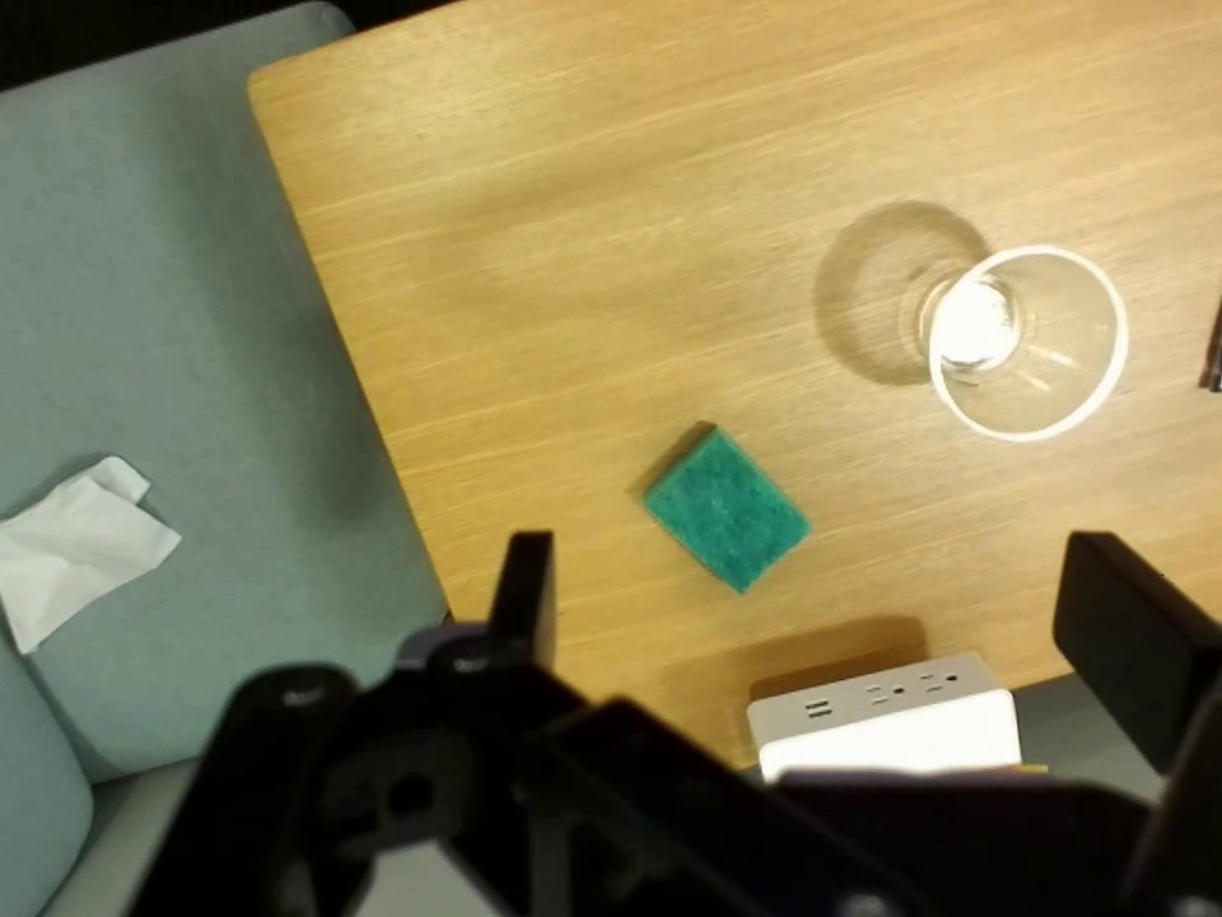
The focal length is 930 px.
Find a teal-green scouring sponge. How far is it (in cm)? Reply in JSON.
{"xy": [727, 510], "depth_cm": 53.9}
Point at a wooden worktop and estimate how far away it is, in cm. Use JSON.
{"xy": [596, 142], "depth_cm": 48.9}
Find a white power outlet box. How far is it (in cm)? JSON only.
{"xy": [889, 718], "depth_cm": 51.9}
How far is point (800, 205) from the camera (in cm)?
50.4
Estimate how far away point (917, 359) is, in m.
0.535
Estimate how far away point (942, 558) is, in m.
0.577
